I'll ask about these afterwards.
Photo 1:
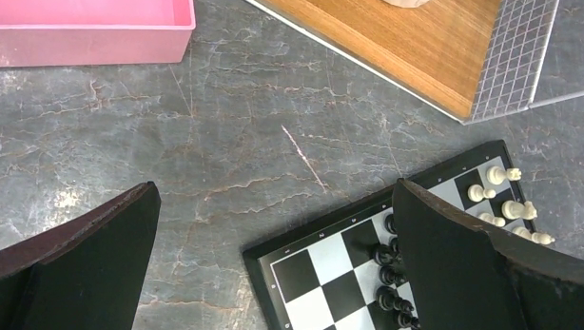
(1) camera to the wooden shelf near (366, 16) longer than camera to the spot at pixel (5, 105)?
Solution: Yes
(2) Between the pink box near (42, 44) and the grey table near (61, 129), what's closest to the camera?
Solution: The pink box
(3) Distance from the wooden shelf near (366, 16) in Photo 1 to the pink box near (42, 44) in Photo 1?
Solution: 26.4 cm
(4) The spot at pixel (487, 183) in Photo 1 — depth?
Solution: 40.1 cm
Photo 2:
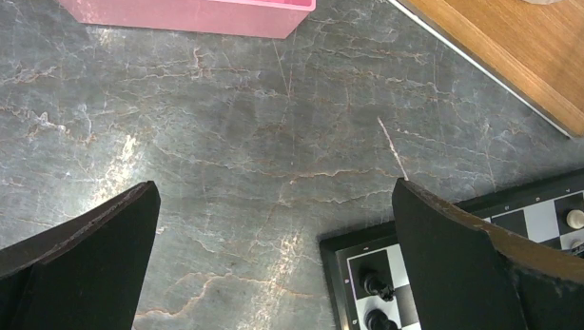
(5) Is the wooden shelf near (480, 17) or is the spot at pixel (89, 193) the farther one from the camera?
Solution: The wooden shelf near (480, 17)
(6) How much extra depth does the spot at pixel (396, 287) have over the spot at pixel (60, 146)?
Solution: 4.9 cm
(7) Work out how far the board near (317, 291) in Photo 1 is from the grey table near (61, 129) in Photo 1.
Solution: 22.6 cm
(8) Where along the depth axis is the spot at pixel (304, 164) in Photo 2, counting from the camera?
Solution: 31.7 cm
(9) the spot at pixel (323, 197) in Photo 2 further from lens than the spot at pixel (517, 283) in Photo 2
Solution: Yes
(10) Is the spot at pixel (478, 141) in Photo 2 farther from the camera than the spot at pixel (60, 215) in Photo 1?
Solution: Yes
